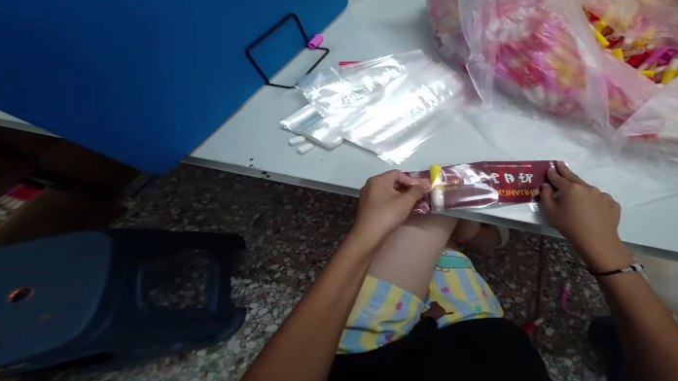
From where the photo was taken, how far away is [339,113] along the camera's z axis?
454 millimetres

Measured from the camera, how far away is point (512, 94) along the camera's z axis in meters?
0.41

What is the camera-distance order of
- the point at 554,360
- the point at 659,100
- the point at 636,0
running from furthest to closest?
the point at 554,360, the point at 636,0, the point at 659,100

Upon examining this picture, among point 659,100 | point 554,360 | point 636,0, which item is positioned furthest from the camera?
point 554,360

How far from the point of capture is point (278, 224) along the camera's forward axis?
115.8cm

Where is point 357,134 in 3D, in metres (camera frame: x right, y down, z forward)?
(0.025, -0.106, 0.433)

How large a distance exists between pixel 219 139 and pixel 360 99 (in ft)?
0.72

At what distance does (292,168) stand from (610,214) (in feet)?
1.33

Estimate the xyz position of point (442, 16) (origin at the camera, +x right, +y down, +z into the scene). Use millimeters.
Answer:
(175, -415, 471)

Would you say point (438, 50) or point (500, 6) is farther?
point (438, 50)

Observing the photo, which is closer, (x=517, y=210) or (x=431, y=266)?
(x=517, y=210)

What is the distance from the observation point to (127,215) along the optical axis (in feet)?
4.36

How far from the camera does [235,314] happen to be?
1.05 metres

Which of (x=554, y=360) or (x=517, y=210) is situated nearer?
(x=517, y=210)

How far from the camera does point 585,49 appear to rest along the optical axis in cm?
29.9

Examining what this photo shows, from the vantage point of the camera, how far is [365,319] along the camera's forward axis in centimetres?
36.4

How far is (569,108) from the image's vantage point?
1.232ft

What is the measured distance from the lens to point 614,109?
33.6 centimetres

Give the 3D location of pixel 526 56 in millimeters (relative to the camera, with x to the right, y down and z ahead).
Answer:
(257, -250, 351)

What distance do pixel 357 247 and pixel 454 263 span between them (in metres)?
0.22

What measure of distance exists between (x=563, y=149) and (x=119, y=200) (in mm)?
1450

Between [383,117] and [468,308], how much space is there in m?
0.35

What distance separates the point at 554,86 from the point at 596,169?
171 mm
